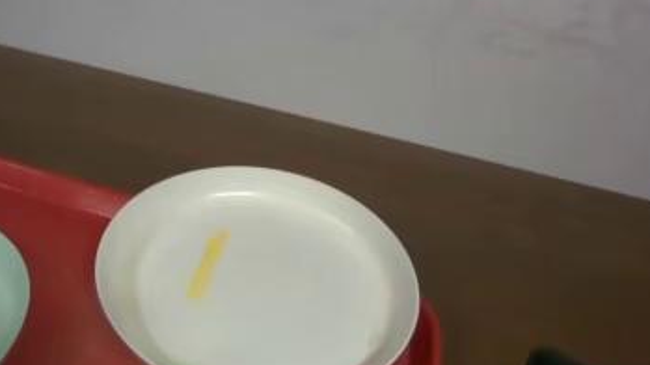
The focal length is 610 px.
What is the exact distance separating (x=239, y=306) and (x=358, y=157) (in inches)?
10.30

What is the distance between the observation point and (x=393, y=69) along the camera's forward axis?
1.983ft

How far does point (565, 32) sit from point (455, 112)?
0.383 feet

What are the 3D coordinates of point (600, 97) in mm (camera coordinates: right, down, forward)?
(245, -77, 587)

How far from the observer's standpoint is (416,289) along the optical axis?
360 mm

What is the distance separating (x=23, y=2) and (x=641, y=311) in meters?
0.651

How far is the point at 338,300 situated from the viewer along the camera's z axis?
375mm

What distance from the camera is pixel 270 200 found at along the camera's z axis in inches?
16.77

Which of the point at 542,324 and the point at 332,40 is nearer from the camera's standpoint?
the point at 542,324

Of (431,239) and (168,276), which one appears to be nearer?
(168,276)

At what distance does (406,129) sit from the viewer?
632mm

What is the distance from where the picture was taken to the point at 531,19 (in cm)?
56.3

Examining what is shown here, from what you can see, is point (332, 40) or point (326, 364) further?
point (332, 40)

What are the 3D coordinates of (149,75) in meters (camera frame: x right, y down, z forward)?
(-0.195, -0.119, 0.648)

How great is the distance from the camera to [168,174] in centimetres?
48.5

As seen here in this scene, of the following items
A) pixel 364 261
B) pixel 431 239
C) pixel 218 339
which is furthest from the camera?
pixel 431 239

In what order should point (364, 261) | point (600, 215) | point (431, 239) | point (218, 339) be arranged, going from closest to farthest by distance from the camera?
point (218, 339) < point (364, 261) < point (431, 239) < point (600, 215)

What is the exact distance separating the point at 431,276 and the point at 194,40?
35.0 centimetres

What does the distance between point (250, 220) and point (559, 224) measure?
11.15 inches

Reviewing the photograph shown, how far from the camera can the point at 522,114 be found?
1.988 feet

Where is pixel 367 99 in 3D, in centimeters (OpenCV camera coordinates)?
(4.1, -8.4, 62.2)

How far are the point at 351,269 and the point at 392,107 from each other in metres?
0.268

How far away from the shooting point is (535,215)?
21.92 inches
